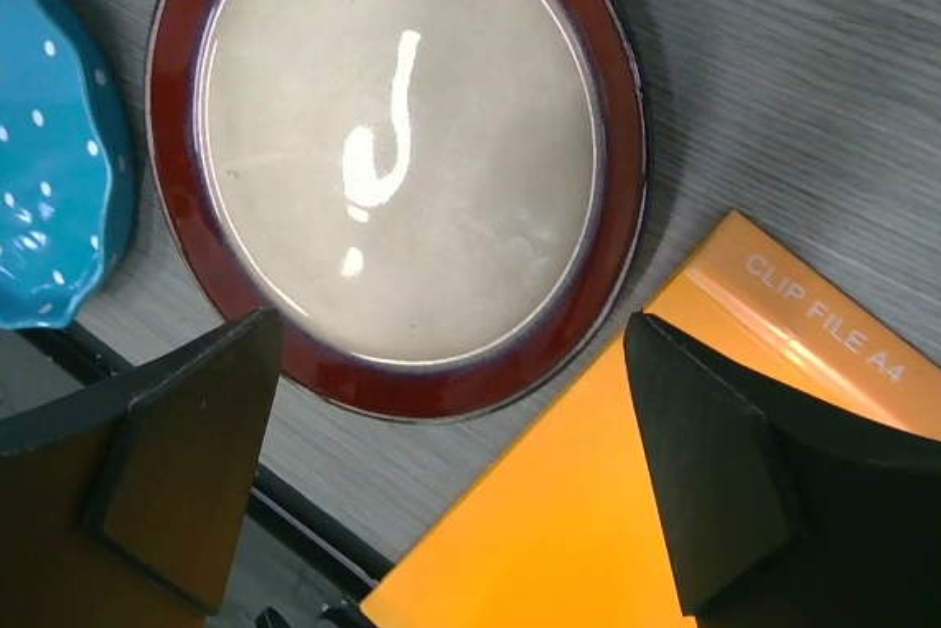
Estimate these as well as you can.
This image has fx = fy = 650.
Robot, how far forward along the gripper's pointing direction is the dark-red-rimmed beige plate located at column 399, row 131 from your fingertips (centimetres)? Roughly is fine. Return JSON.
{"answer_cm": 9}
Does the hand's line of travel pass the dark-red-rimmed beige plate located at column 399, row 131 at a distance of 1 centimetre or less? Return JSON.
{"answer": false}
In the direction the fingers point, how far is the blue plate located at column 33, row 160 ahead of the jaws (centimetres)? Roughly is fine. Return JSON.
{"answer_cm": 16}
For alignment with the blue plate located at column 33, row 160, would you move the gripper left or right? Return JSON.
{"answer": "left"}
